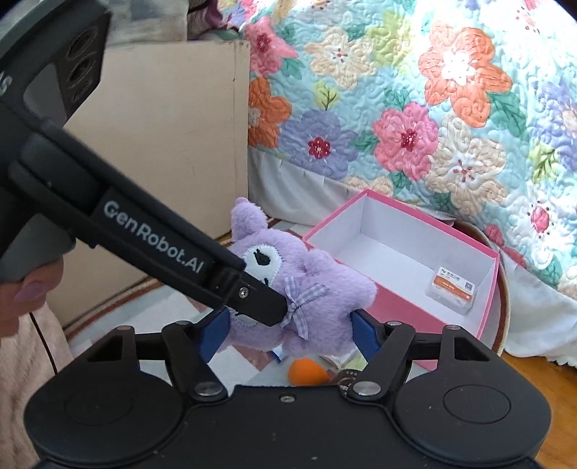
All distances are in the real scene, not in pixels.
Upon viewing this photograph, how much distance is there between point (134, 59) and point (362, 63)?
429mm

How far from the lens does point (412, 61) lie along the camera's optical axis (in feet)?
1.23

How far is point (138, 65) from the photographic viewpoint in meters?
0.26

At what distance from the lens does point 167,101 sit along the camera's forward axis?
328mm

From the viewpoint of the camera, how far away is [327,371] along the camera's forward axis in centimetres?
33.6

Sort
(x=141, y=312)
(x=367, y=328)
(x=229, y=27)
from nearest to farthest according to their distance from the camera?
(x=367, y=328) → (x=141, y=312) → (x=229, y=27)

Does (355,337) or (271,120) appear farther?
(271,120)

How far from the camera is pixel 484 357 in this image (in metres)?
0.06

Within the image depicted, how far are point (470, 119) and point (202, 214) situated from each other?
49.5 centimetres

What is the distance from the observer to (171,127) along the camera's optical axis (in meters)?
0.36

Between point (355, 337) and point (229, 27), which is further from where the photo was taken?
point (229, 27)

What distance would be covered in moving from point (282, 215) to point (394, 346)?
21.31 inches

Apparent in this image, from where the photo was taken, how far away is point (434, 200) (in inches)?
17.53

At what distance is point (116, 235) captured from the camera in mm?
61

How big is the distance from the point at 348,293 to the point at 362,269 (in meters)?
0.36

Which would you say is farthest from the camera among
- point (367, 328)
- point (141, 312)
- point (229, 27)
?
point (229, 27)

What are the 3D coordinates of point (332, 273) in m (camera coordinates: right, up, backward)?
(0.026, -0.013, -0.150)

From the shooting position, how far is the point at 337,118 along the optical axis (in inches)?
18.78

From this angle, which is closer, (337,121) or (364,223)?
(337,121)

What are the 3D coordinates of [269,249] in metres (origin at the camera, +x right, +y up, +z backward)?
(-0.010, 0.000, -0.161)

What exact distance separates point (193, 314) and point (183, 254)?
35.6cm

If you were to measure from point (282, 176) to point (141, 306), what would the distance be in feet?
1.28

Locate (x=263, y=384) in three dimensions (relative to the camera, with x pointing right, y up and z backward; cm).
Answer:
(-3.0, -17.4, -31.7)
